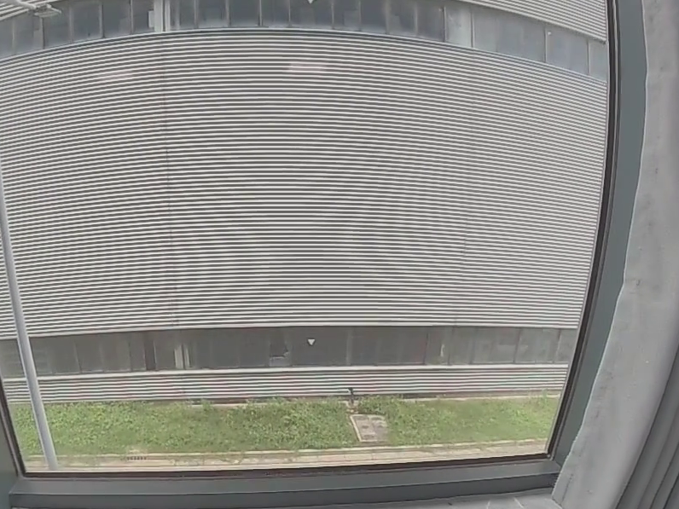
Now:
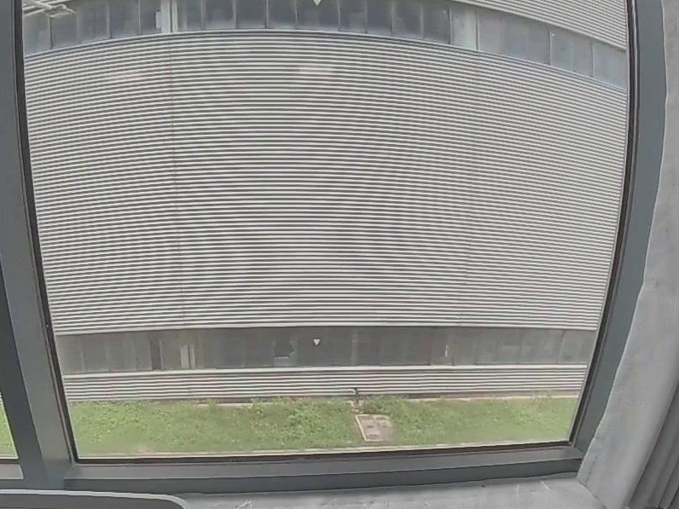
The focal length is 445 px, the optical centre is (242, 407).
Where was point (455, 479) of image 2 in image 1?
[419, 496]
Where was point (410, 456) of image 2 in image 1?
[371, 471]
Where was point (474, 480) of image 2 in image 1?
[440, 497]
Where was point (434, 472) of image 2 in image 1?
[395, 489]
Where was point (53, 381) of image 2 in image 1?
out of view
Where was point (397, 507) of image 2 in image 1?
out of view
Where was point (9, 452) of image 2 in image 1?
out of view
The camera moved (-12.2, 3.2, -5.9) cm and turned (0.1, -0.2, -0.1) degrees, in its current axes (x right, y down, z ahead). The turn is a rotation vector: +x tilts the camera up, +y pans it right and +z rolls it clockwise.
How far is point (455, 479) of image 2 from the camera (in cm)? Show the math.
Match in image 1: (419, 496)
Lens distortion: too large to triangulate
Estimated depth ≈ 108.4 cm
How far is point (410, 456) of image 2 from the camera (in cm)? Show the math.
Match in image 1: (371, 471)
Lens distortion: too large to triangulate
Estimated depth ≈ 112.6 cm
